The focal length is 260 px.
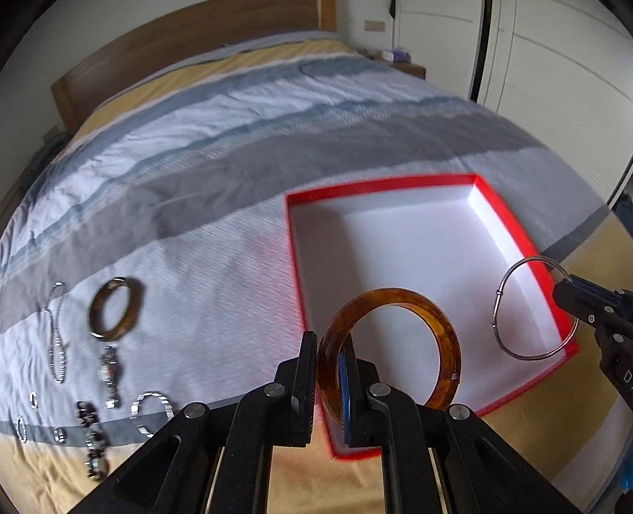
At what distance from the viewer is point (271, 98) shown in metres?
0.52

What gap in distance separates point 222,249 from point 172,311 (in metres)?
0.08

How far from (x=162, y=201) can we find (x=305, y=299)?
24.6 centimetres

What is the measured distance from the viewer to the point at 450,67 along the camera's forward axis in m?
1.07

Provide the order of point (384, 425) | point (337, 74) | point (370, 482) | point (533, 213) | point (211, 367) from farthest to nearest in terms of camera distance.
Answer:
point (337, 74), point (533, 213), point (211, 367), point (370, 482), point (384, 425)

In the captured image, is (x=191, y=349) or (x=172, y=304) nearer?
(x=191, y=349)

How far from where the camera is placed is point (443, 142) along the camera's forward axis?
1.120 feet

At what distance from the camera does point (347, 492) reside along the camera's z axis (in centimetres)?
11.2

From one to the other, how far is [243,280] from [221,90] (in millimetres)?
758

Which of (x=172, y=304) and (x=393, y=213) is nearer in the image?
(x=172, y=304)

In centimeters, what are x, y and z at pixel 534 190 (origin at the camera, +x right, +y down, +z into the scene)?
(31.6, -10.4, 27.0)

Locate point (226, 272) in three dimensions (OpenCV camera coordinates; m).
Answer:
(-0.081, 0.013, 0.223)

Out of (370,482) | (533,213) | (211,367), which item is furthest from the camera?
(533,213)

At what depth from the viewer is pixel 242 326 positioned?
0.19m

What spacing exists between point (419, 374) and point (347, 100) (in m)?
0.51

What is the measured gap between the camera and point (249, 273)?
0.22 meters

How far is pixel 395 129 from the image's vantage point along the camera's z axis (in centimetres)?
36.5

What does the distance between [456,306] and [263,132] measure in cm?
38.2

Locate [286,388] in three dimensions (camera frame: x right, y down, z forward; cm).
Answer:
(-1.0, 4.2, 7.6)

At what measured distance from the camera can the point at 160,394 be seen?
0.509 feet

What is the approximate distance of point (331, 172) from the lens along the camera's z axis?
29.6 centimetres

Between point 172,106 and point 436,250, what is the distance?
0.87 metres

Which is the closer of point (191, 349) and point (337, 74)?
point (191, 349)
